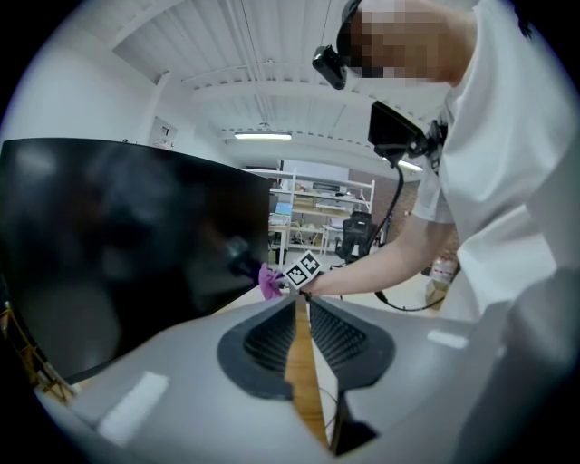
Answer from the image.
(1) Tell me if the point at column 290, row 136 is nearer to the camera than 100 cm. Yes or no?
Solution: no
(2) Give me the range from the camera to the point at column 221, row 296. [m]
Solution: 0.294 m, roughly.
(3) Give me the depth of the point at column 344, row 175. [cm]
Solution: 417.9 cm from the camera.
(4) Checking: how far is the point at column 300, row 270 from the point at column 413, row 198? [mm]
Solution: Best guess: 4310 mm.
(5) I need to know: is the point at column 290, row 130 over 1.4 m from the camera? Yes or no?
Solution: yes
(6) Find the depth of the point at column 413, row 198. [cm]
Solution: The camera is 300.9 cm from the point at column 413, row 198.
